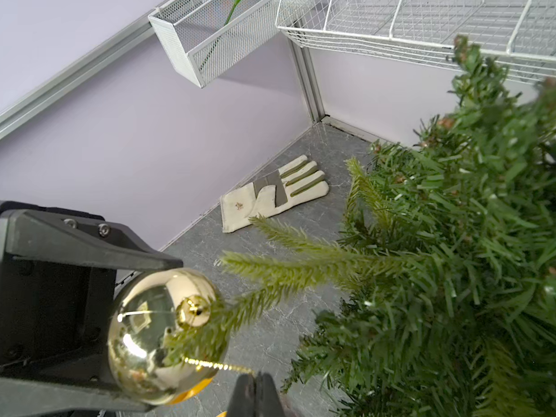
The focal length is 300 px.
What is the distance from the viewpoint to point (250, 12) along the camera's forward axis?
20.85 inches

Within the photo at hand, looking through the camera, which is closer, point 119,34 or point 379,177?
point 379,177

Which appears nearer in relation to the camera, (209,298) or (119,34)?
(209,298)

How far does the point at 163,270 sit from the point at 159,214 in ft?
2.051

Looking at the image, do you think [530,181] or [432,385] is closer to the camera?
[530,181]

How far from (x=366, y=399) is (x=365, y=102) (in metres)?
0.621

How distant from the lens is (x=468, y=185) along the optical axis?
13.2 centimetres

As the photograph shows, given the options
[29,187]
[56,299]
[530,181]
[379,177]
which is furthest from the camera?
[29,187]

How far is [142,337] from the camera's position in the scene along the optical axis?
118 millimetres

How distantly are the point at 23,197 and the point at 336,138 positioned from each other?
0.692 meters

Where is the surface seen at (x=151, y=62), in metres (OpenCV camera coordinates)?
(-0.257, -0.273, 0.600)

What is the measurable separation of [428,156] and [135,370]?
0.555 ft

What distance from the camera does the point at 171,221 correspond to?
74.0cm

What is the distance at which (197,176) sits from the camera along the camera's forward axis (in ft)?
2.419

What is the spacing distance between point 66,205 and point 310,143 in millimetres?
579

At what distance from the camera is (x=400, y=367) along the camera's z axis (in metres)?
0.164

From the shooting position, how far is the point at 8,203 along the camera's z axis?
0.481 feet

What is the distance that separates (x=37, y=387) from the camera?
0.415 feet

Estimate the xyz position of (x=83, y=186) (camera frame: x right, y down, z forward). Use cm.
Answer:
(-41.0, -4.3, 60.2)

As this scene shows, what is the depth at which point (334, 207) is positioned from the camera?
63.0 centimetres

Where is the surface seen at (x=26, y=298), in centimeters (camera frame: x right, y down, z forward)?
(-13.0, 4.4, 14.3)

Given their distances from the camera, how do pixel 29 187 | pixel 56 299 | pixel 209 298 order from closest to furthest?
pixel 209 298, pixel 56 299, pixel 29 187

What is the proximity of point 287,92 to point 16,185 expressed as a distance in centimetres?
63.2
